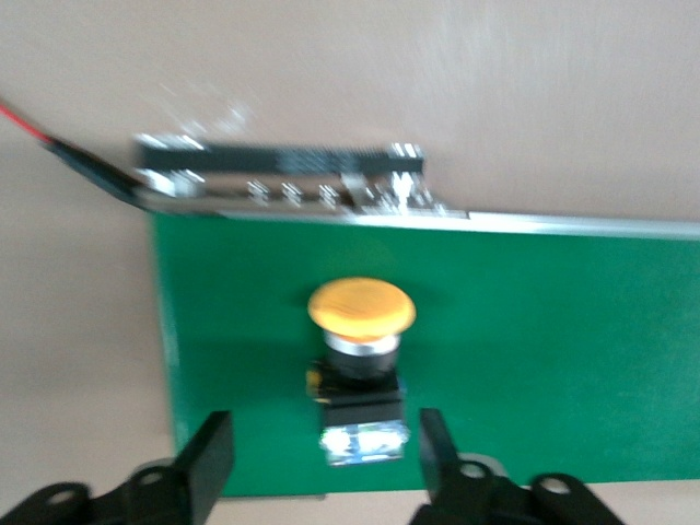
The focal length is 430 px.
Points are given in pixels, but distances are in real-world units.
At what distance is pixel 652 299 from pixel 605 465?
10.0 centimetres

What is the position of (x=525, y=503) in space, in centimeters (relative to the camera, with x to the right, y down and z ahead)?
(4.3, 5.9, 10.4)

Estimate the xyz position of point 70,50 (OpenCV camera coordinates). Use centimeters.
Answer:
(-13.5, -10.3, 20.0)

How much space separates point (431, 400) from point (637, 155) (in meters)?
0.190

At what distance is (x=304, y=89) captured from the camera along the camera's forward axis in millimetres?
217

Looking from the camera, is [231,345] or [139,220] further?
[139,220]

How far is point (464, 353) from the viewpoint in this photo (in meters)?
0.199

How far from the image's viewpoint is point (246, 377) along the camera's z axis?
195 millimetres

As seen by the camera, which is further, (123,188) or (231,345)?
(123,188)

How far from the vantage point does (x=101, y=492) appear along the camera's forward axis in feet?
0.972

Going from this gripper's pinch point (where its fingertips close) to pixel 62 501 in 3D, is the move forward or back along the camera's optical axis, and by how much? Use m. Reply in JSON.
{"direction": "back", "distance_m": 0.065}

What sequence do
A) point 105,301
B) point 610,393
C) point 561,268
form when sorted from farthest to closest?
point 105,301, point 610,393, point 561,268

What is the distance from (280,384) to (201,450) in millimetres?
72

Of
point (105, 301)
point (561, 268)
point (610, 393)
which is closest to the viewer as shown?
point (561, 268)

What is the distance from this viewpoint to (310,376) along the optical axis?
0.640 ft

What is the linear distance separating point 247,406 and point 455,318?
106 mm

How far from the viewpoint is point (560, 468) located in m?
0.228

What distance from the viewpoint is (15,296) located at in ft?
0.786

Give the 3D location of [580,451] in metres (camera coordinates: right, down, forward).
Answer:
(0.122, 0.099, 0.226)

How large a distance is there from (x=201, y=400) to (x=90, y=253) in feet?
0.361

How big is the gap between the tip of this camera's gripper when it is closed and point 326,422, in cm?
1.4

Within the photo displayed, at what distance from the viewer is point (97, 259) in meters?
0.237

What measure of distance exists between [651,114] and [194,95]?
254mm

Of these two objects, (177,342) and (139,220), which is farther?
(139,220)

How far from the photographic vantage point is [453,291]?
188 mm

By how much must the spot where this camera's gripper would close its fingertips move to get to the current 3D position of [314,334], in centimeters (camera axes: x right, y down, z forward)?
(-0.7, -3.2, 2.5)

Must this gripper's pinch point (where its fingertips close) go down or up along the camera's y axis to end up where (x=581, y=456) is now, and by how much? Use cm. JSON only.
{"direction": "down", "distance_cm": 4.0}
